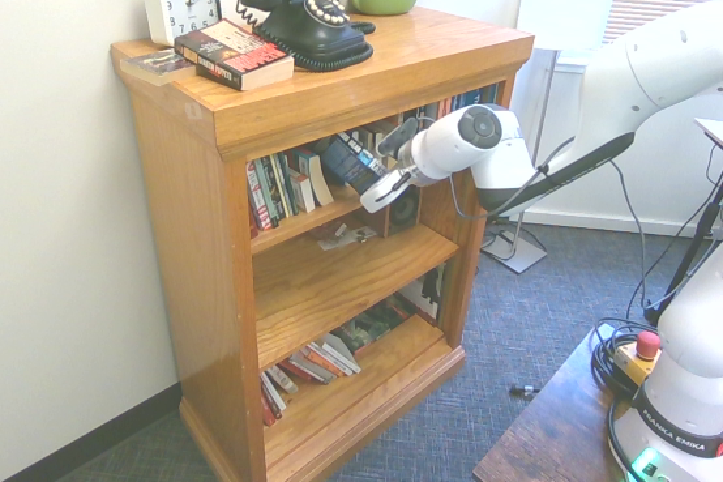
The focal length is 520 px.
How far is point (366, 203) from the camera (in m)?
0.91
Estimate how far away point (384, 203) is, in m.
0.88
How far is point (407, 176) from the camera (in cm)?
87.7
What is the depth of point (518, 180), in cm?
80.0
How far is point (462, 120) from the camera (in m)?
0.76
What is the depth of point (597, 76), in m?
0.68
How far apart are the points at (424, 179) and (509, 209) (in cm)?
14.2
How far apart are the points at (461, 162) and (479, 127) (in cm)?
6.1
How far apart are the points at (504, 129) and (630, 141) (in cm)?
17.1
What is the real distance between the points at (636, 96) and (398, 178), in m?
0.38
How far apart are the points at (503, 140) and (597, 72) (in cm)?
18.6
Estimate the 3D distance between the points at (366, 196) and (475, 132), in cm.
23.4
